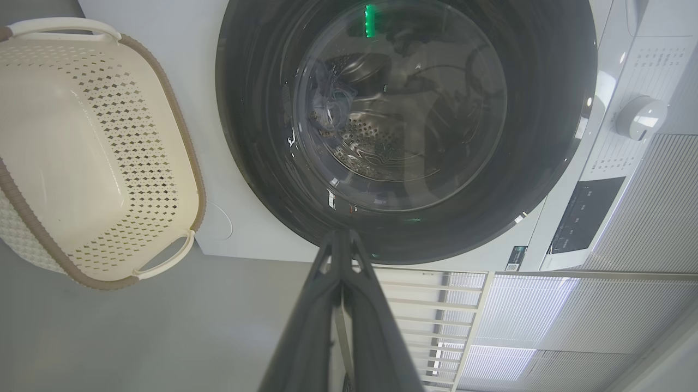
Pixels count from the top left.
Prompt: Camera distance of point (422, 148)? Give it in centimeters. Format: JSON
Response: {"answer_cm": 41.0}

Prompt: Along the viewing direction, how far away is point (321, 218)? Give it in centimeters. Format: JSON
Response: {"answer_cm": 43.6}

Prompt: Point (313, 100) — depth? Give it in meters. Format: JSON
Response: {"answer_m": 0.394}

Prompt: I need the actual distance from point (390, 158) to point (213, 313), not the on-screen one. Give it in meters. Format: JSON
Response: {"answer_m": 0.599}

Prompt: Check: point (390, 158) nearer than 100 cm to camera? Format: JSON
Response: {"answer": true}

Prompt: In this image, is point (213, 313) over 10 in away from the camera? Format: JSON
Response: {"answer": true}

